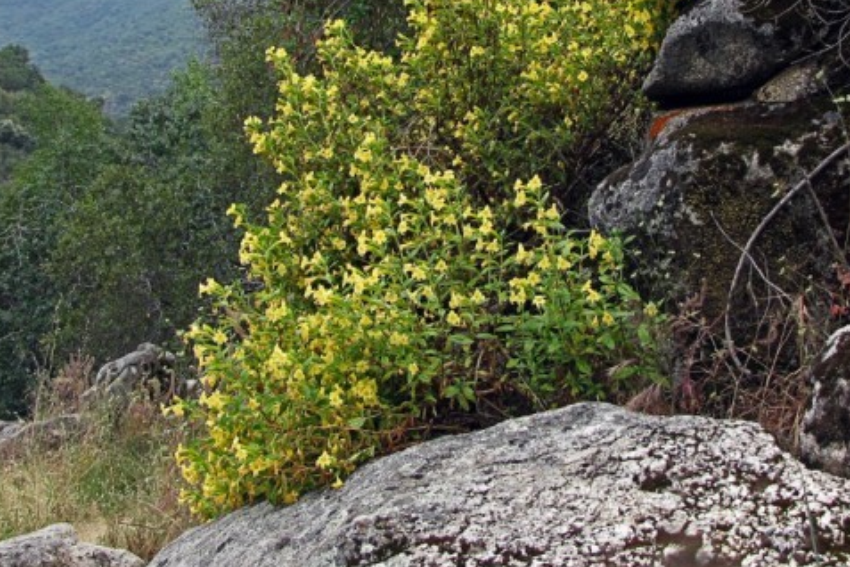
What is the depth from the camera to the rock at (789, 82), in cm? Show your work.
Opposite edges: (753, 97), (825, 72)
Actual size parallel to the image plane ~ 29.6 cm
Size in pixels = sqrt((825 - 753)**2 + (97 - 72)**2) = 76 px
Focal length ~ 1020 px
Distance from the camera = focal length * actual size / size in pixels = 1020 * 29.6 / 76 = 397.3 cm
